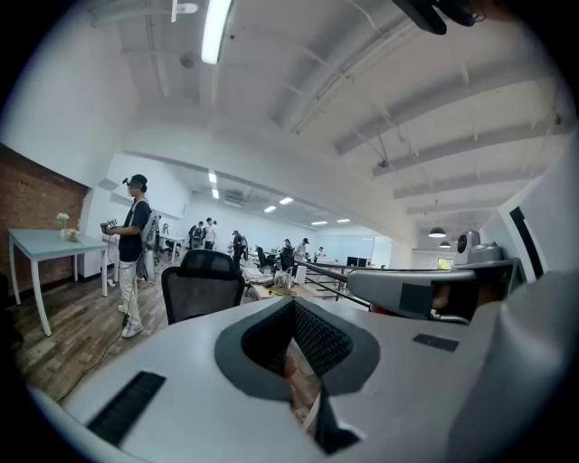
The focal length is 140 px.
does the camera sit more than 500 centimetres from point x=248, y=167 No.
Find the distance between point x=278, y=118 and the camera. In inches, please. 82.4 inches.
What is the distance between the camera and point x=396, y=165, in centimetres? 288.7 centimetres.
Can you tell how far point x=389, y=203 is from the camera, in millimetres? 4185 millimetres.
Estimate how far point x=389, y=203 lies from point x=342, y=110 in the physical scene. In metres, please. 3.647 metres.
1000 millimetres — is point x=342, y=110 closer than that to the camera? No.
